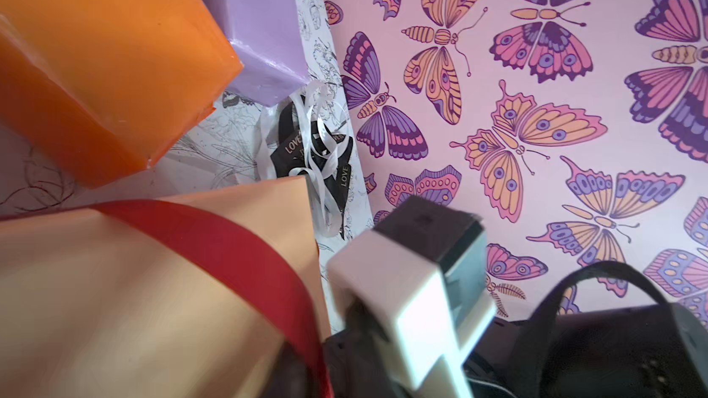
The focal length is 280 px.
Query: To get the orange box at (84, 44) more centred, should the arm rotate the camera a bit right?
Result: no
Query: Does a leftward nudge carry the orange box at (84, 44) away from the centre or toward the centre of the image?
Result: away from the centre
